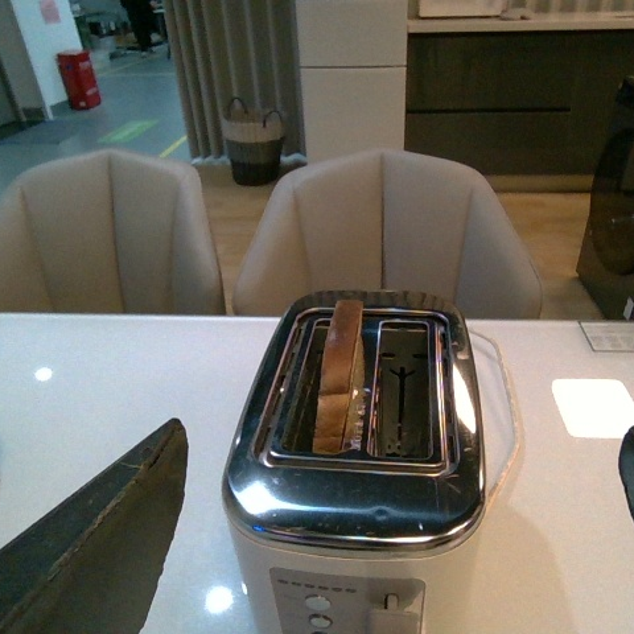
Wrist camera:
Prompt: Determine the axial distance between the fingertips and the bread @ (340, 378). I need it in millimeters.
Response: 189 mm

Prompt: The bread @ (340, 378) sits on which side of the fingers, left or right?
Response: left

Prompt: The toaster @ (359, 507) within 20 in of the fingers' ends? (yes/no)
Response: yes

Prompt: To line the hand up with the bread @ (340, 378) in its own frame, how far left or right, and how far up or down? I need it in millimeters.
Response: left 21 mm, down 123 mm

